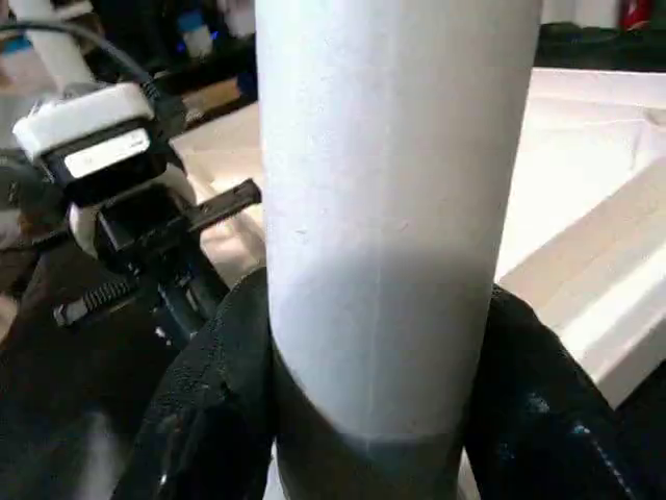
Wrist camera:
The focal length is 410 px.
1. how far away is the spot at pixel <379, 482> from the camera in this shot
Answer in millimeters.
75 mm
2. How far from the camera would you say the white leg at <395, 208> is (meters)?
0.054 m
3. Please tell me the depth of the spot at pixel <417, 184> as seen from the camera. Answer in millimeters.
53 mm
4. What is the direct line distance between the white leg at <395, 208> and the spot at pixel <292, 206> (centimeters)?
1.5 cm
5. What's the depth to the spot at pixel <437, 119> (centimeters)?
5.0 cm
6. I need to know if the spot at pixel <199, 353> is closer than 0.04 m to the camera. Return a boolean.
False
